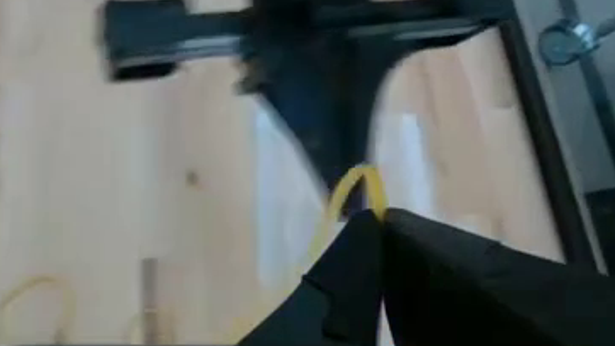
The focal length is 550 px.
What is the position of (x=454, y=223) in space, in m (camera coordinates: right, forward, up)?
(0.126, 0.469, -0.042)

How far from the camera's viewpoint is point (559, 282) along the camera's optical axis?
64 millimetres

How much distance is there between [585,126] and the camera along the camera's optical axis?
5.061 ft

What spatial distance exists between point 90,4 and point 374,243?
42.7cm

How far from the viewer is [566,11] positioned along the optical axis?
1699 mm

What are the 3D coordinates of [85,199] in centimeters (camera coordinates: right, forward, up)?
(-15.5, 39.0, -1.8)

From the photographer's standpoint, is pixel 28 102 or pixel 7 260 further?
pixel 28 102

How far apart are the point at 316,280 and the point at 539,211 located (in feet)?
1.559

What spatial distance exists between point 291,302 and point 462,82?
1.621 feet

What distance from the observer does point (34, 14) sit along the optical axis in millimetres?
425

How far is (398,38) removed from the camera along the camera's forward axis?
23.3 centimetres

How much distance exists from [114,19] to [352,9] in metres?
0.092

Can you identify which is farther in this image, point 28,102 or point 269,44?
point 28,102

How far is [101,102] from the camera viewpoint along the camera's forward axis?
0.416 meters

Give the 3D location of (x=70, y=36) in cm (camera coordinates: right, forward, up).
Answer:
(-18.5, 42.7, 10.7)

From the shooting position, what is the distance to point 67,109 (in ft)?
1.336

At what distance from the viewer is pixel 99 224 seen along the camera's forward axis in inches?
15.25

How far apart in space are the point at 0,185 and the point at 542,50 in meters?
1.532

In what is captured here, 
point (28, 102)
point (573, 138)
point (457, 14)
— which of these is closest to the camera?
point (457, 14)

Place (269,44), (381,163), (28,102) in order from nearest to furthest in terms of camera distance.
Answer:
(269,44), (28,102), (381,163)

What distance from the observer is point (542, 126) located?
0.517 m

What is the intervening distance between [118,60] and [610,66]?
1811mm

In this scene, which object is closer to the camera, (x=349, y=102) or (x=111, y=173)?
(x=349, y=102)
